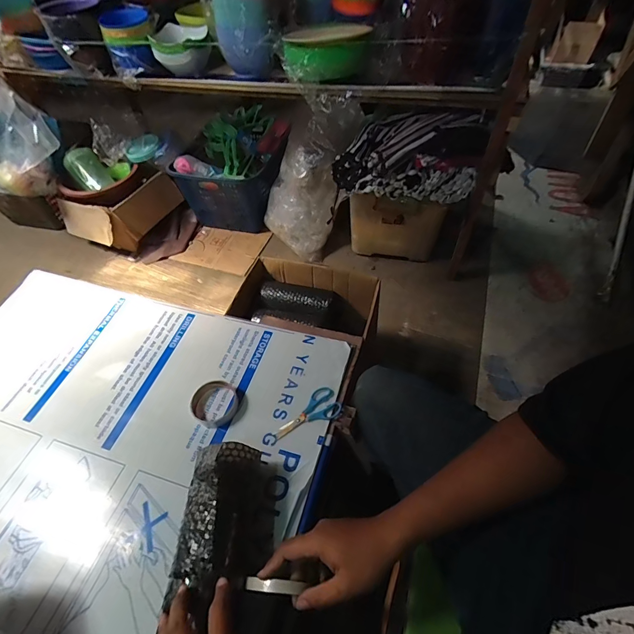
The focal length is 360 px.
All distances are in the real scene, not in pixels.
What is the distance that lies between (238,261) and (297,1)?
894mm

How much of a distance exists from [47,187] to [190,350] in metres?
1.28

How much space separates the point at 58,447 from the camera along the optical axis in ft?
2.05

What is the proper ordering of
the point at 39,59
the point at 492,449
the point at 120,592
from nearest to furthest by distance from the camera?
the point at 492,449, the point at 120,592, the point at 39,59

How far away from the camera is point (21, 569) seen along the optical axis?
1.706 ft

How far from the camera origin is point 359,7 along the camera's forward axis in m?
1.00

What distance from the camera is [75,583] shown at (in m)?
0.50

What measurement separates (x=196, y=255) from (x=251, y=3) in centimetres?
89.0

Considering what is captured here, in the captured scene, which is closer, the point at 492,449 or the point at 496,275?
the point at 492,449

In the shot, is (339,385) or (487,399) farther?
(487,399)

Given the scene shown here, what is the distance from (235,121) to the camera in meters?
1.66

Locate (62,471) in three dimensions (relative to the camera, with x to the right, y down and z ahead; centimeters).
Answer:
(-42.7, 26.0, 60.3)

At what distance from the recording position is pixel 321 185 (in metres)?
1.36

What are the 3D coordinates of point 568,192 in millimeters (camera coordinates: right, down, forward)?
(1154, -573, 1650)

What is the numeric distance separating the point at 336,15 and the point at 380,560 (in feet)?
4.24

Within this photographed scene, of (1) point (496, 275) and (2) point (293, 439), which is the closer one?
(2) point (293, 439)

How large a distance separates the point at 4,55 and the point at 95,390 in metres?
1.30

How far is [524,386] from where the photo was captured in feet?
3.70

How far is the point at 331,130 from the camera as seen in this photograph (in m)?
1.24

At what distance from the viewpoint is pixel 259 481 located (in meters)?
0.56

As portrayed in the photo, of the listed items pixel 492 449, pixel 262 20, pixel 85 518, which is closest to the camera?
pixel 492 449

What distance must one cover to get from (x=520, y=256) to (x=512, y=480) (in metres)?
1.29

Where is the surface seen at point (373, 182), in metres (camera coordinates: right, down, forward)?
(0.178, -0.427, 1.140)
